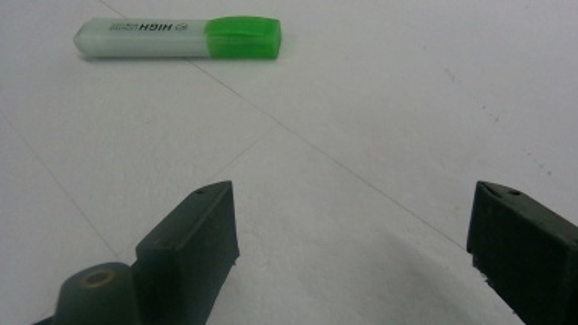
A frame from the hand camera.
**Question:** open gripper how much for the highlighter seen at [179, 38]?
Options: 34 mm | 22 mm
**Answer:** 22 mm

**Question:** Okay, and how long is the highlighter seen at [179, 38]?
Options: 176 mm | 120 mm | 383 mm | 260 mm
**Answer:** 120 mm

